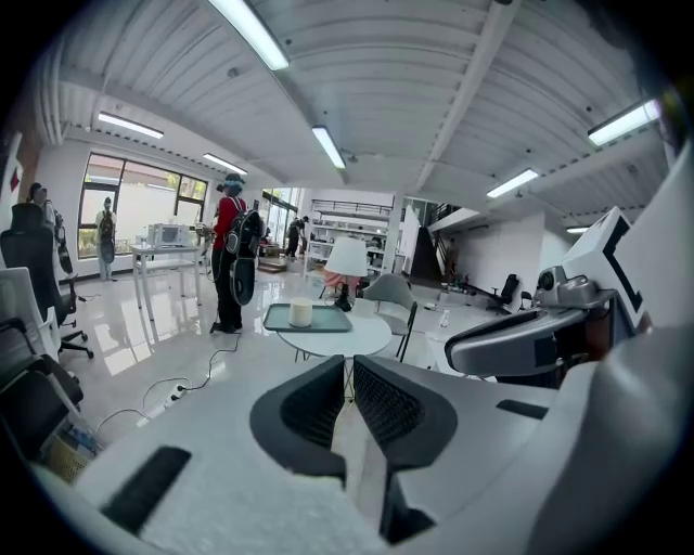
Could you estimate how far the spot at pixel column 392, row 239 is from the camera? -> 3.85 m.
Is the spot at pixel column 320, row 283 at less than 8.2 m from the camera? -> Yep.
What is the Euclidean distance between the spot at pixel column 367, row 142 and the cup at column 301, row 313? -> 3.09 m.
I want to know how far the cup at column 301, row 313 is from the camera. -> 0.56 m.
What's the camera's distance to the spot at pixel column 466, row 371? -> 0.11 m.
